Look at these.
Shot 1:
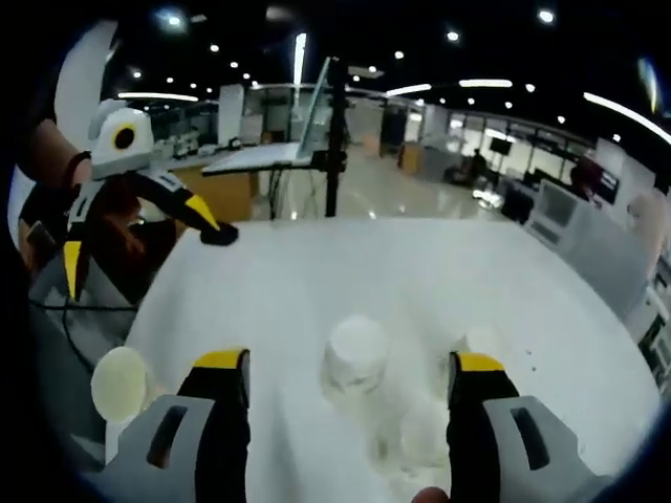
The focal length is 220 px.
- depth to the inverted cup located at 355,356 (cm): 16
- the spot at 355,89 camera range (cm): 439
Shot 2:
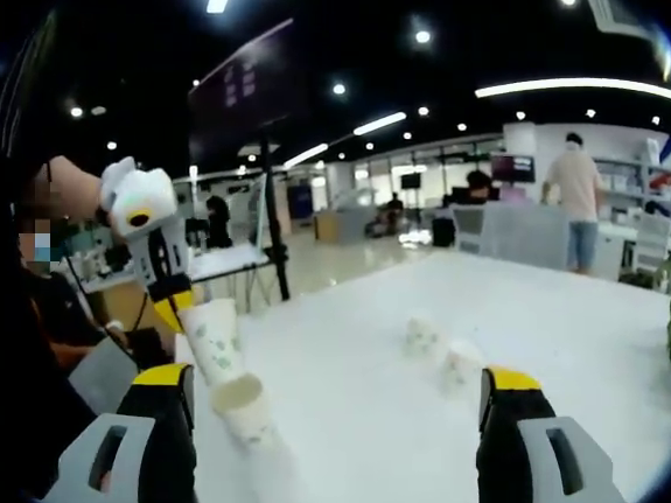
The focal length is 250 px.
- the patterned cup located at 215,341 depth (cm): 21
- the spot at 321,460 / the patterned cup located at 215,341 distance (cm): 20
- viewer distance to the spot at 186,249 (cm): 25
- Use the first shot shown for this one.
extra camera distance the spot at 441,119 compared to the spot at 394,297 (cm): 392
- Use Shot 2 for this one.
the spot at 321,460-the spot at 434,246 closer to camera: spot at 321,460
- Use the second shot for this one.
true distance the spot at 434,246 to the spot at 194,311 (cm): 478
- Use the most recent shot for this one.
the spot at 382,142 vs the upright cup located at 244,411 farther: spot at 382,142
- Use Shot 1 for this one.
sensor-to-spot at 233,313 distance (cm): 28
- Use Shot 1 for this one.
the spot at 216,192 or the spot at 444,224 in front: spot at 444,224
